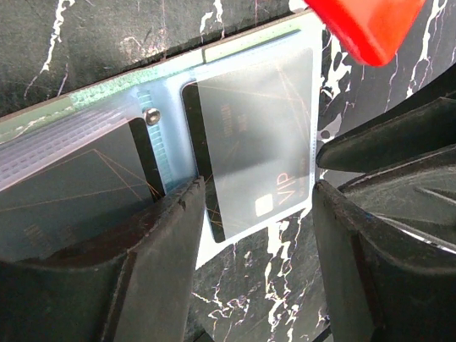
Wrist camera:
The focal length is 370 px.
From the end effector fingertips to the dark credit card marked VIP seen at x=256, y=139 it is 2.0 centimeters.
